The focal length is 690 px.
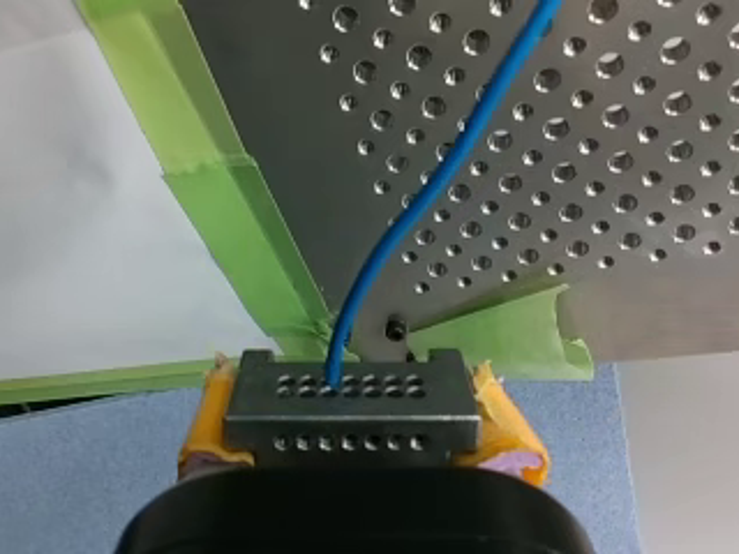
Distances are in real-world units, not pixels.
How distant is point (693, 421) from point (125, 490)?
0.39 meters

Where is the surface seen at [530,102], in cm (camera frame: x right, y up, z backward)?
(5.8, 6.3, -25.6)

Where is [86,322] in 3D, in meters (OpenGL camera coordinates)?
(-0.163, -0.026, -0.394)

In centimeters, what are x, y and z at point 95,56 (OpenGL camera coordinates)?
(-10.5, 8.5, -26.6)

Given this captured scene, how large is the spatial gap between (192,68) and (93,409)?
27.9 centimetres

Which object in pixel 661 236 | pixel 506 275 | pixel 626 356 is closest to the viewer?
pixel 661 236

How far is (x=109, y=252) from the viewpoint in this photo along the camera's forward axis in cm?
34.7

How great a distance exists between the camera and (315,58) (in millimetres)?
254

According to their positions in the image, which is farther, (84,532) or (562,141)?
(84,532)

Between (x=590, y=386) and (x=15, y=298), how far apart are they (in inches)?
13.51

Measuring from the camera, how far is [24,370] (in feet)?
1.46

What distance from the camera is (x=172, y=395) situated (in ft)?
1.45

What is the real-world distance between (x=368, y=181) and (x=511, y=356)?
0.12 m

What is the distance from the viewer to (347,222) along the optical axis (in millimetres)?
308

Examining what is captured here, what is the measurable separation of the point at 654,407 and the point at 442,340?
206 millimetres

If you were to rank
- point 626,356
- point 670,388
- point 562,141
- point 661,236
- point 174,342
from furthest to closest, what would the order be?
point 670,388
point 174,342
point 626,356
point 661,236
point 562,141

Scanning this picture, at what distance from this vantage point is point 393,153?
27.9 cm

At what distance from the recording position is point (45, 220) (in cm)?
33.8

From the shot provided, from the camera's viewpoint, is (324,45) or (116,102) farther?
(116,102)

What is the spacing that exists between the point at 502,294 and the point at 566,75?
0.11 m

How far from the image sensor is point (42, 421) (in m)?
0.46

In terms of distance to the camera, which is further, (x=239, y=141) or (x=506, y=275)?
(x=506, y=275)

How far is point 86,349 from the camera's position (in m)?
0.42
